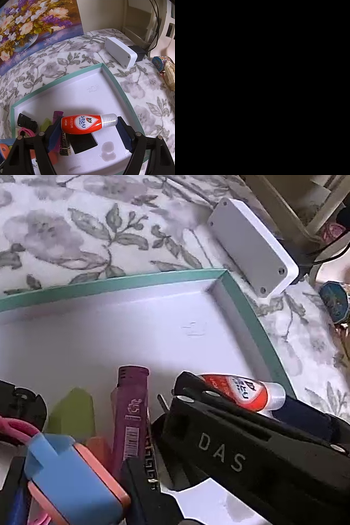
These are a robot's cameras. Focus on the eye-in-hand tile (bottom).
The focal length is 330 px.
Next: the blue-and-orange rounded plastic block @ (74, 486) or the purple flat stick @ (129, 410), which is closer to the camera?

the blue-and-orange rounded plastic block

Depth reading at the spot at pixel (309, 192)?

69.9 centimeters

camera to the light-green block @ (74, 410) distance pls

19.3 centimeters

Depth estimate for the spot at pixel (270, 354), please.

27.9 centimeters

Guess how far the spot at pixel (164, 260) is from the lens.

31.6 centimeters

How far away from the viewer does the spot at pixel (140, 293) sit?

26.8 centimeters

